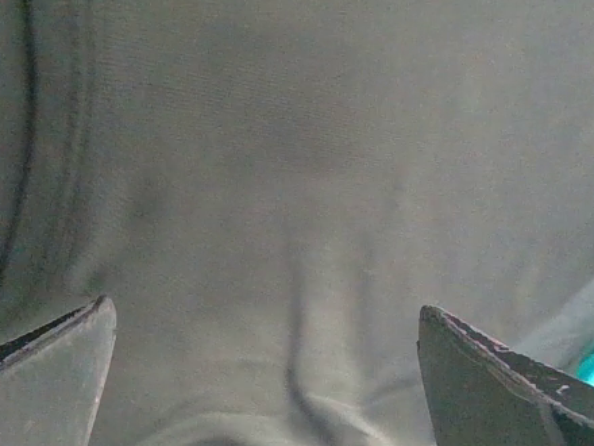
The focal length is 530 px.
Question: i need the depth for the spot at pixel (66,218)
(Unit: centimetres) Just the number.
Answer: 14.2

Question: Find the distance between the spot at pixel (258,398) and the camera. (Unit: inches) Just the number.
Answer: 9.7

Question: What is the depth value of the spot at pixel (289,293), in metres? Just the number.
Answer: 0.213

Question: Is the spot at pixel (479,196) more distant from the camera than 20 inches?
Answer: No

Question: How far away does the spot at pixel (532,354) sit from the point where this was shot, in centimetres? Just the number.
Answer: 43.6

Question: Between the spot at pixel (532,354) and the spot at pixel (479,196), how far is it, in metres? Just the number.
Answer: 0.248

